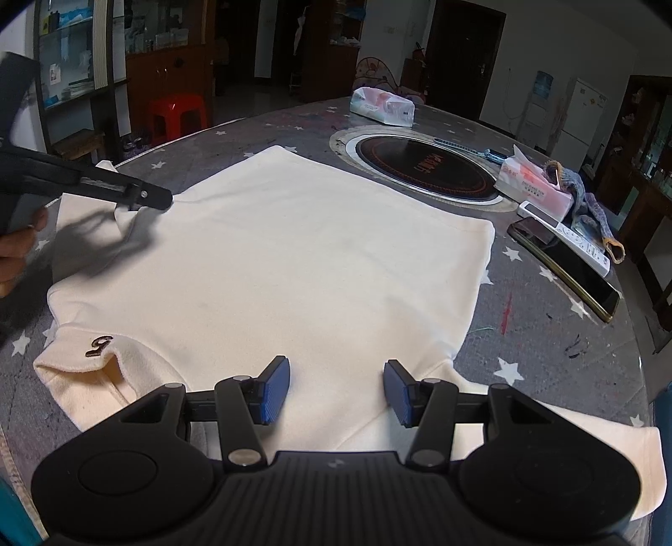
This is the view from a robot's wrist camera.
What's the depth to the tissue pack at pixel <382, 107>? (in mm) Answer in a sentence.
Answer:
From where the picture was taken, the tissue pack at pixel <382, 107> is about 554 millimetres away.
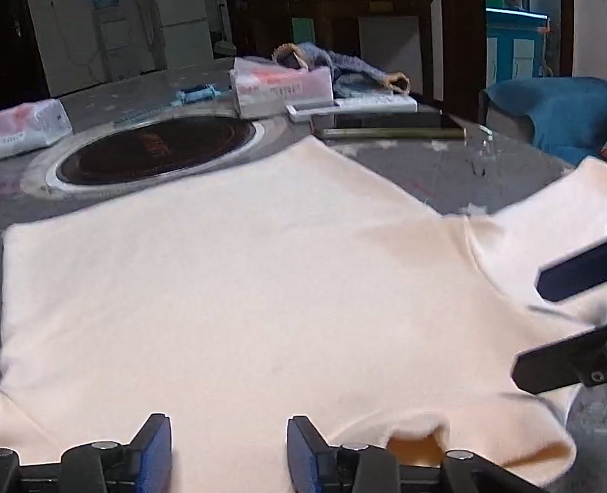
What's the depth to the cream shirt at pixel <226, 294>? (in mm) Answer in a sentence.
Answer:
From where the picture was taken, the cream shirt at pixel <226, 294> is about 256 millimetres away.
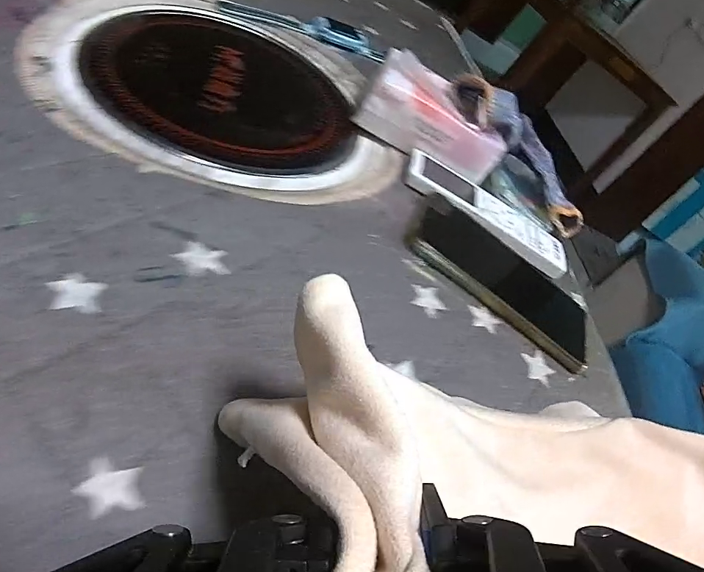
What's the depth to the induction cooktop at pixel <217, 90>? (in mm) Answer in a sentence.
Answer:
From where the picture was taken, the induction cooktop at pixel <217, 90> is about 392 millimetres away.
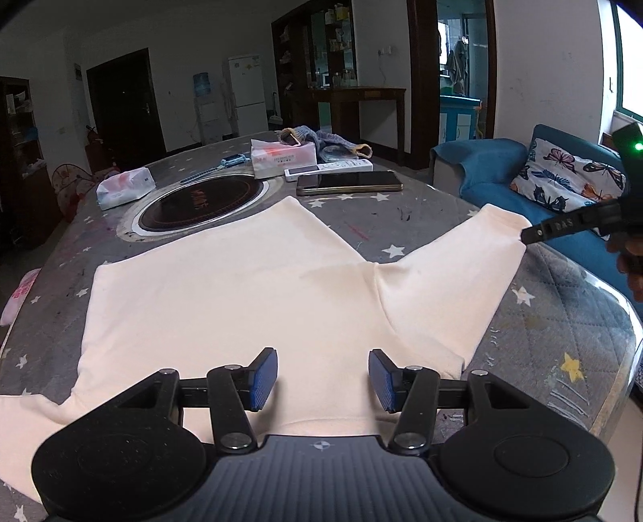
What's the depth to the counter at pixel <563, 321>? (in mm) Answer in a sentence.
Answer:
From where the picture was taken, the counter at pixel <563, 321> is about 202 millimetres away.
